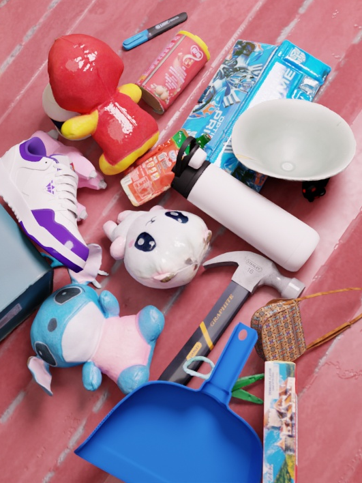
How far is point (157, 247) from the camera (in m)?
0.876
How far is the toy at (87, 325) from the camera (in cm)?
90.3
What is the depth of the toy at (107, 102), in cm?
94.7
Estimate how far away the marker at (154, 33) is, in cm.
107.7
